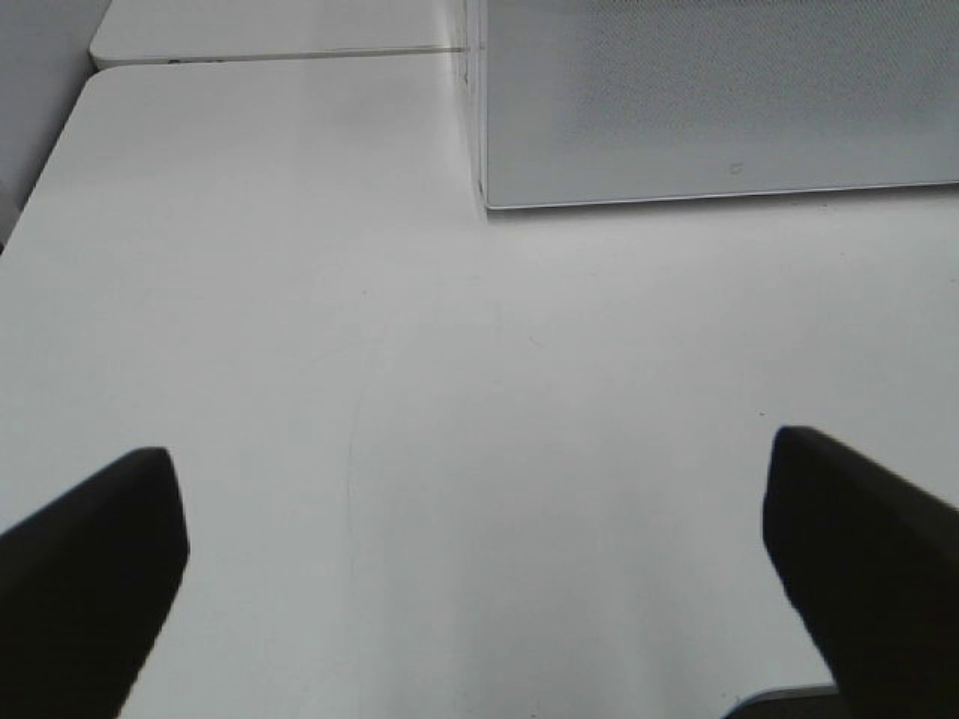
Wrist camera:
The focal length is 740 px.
Input: How far away does the microwave at (607, 101) sit from the point where this was shot?
Output: About 46.6 centimeters
Input: What's the sideways correction so the jaws line up with the microwave at (607, 101)?
Output: Right: 8.8 centimeters
Input: how far is the microwave at (607, 101) off the gripper line vertically in the hand cam
Output: Up: 4.0 centimeters
